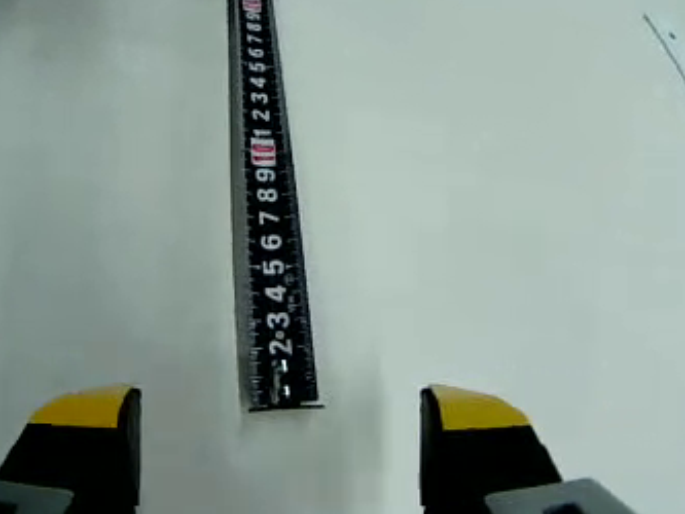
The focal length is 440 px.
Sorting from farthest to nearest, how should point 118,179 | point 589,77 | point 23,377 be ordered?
point 589,77 → point 118,179 → point 23,377

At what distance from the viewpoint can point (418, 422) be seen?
6.47 inches

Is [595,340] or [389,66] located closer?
[595,340]

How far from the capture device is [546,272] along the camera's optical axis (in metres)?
0.193

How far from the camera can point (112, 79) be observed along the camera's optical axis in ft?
0.615

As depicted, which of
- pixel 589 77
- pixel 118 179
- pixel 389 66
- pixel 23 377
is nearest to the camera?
pixel 23 377

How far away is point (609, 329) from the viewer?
0.190 meters

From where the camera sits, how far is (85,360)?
148 mm

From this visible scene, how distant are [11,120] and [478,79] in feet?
0.846

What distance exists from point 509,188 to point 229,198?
0.437 ft

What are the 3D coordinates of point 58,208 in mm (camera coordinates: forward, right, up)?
(163, -125, 18)

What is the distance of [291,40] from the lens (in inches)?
8.30

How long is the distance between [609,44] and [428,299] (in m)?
0.261

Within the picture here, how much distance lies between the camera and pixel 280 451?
153 millimetres

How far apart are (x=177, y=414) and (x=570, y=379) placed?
0.170m

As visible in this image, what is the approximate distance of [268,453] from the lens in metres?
0.152

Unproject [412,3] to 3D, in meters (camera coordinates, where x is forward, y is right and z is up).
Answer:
(0.236, 0.049, 0.154)

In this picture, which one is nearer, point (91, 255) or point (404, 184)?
point (91, 255)

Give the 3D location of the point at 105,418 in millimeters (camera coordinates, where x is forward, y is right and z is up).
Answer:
(83, -51, -39)

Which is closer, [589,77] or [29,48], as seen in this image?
[29,48]

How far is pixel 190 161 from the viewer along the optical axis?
0.181m

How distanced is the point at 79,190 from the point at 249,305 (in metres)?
0.096

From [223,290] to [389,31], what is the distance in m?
0.169
